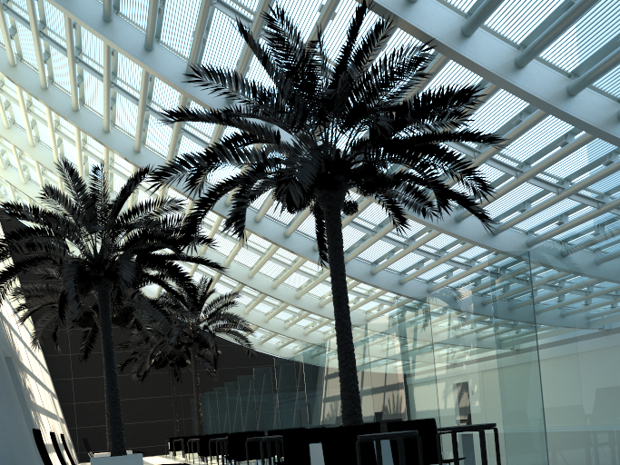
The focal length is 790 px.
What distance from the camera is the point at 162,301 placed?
23.0 m

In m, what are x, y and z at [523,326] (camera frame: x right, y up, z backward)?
(2.35, -1.01, -8.64)

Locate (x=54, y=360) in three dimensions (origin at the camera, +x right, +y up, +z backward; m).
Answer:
(-12.64, -6.26, -39.33)

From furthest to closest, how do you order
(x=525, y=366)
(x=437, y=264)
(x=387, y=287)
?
(x=387, y=287) → (x=437, y=264) → (x=525, y=366)

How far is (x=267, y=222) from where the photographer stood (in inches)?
946

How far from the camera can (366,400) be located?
13826 mm

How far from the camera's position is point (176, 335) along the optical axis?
27960 millimetres

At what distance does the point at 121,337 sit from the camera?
133 ft

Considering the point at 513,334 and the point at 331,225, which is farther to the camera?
the point at 331,225

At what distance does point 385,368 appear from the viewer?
13.3 metres

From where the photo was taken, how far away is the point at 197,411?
29208mm

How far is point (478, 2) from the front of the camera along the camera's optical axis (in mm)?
12565

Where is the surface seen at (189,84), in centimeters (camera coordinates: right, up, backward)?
(-253, 303, -1793)

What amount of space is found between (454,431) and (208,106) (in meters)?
11.1

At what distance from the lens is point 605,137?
1311cm

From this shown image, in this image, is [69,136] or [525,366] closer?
[525,366]

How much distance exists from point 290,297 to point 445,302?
19.2 m

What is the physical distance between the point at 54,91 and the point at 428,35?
45.8ft

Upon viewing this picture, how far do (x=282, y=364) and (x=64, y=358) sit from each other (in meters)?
23.3

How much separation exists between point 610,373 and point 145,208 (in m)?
11.7

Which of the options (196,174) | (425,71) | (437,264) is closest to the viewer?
(196,174)

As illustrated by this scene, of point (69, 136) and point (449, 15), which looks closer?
point (449, 15)

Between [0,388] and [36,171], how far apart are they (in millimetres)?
18293
